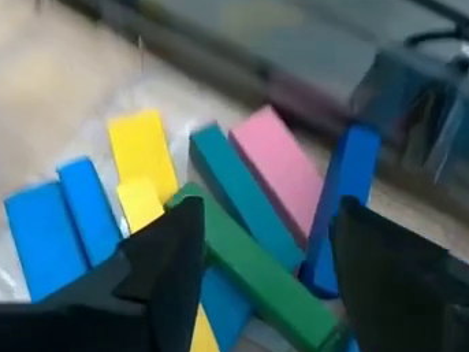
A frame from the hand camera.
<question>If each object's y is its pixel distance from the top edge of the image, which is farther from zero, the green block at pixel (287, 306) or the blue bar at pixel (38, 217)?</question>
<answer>The green block.</answer>
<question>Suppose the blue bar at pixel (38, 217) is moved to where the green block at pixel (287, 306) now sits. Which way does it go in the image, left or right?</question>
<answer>Right.</answer>
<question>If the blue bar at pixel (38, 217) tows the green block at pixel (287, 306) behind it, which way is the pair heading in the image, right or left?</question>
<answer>Left.</answer>
